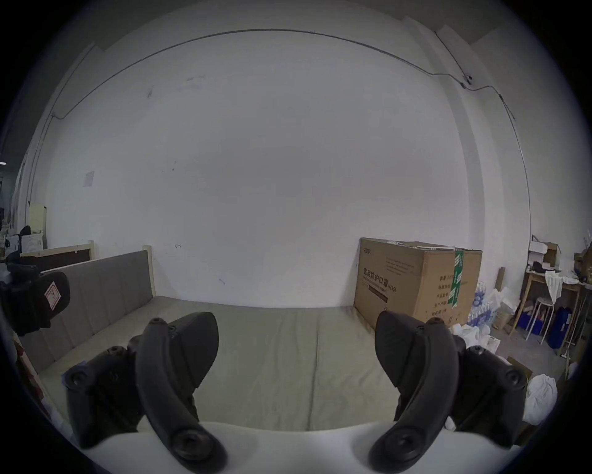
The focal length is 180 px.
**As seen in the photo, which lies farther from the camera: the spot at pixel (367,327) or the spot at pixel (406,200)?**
the spot at pixel (406,200)

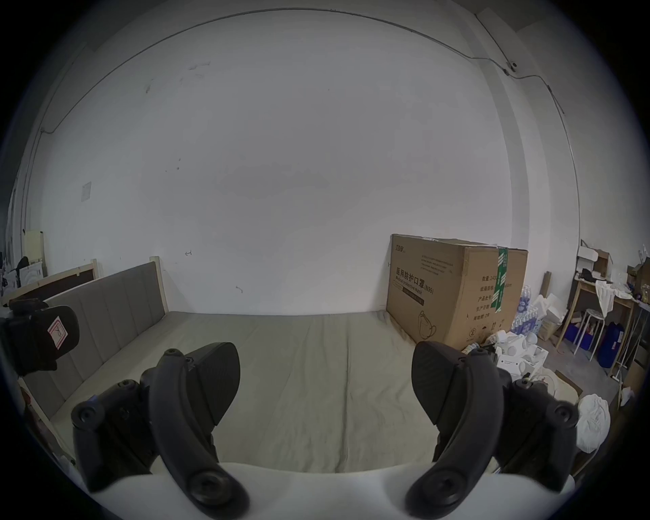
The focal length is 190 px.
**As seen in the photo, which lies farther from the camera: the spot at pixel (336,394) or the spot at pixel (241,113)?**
the spot at pixel (241,113)

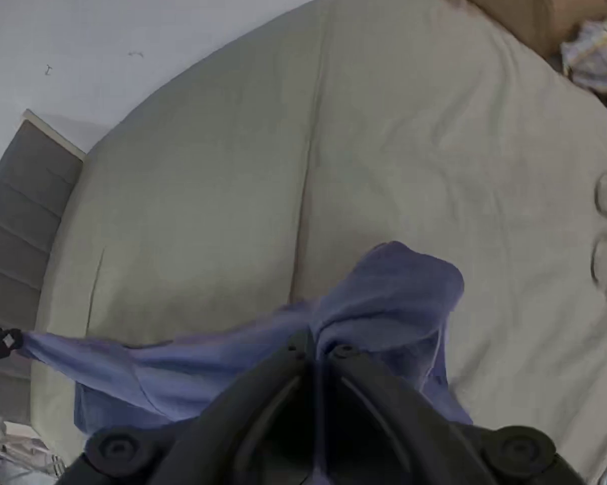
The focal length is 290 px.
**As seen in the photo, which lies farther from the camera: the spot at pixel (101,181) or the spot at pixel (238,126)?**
the spot at pixel (101,181)

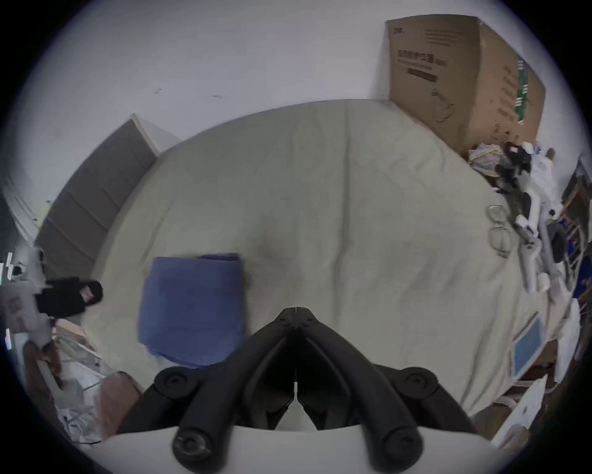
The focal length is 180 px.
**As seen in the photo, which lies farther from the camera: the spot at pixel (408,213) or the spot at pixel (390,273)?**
the spot at pixel (408,213)

